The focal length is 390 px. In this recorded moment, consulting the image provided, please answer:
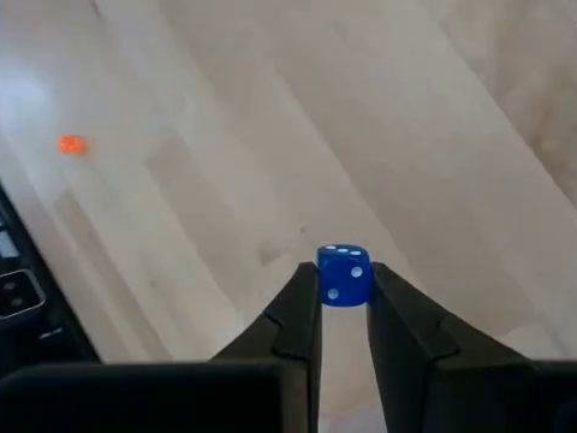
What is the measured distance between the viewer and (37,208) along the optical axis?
414 millimetres

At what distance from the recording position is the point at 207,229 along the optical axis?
313mm

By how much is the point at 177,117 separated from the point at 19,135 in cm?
20.9

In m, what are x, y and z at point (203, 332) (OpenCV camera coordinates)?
(-0.071, 0.098, 0.334)

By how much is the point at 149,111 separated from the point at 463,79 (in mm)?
235

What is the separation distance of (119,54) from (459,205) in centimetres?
28.7

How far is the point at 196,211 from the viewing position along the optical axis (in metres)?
0.315

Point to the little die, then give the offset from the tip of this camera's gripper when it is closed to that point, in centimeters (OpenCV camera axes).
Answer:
[343, 277], offset (-0.3, -0.3, -1.0)

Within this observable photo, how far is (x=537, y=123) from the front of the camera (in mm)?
196

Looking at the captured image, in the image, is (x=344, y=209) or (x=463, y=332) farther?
(x=344, y=209)

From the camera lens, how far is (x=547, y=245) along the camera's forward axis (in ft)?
0.669

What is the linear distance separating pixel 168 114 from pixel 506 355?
0.300 meters

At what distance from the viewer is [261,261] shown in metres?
0.294

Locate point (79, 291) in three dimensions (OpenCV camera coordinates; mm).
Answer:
(-210, 76, 405)

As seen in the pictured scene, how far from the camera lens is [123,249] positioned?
0.363m

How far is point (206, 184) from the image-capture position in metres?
0.306

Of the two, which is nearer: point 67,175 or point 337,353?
point 337,353

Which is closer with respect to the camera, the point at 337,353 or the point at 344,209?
the point at 344,209
